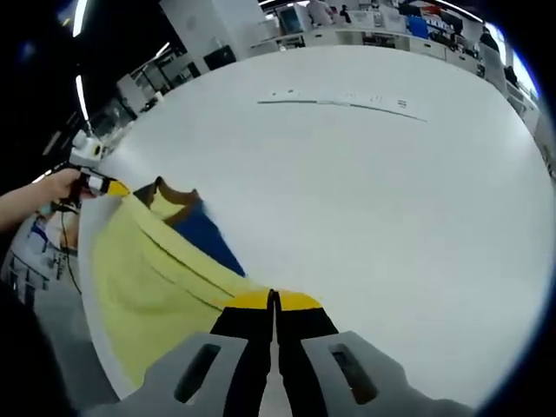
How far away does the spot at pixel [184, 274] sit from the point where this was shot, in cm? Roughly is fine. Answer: About 15 centimeters.
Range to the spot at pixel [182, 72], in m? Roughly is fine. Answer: I'd estimate 3.63 meters.
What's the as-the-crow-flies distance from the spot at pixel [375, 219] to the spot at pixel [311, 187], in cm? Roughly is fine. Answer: Looks like 6 centimeters.
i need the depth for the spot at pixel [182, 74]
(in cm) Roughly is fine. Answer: I'd say 369 centimeters.
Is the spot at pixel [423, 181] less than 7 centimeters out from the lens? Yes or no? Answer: no
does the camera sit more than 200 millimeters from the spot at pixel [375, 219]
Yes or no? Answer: no
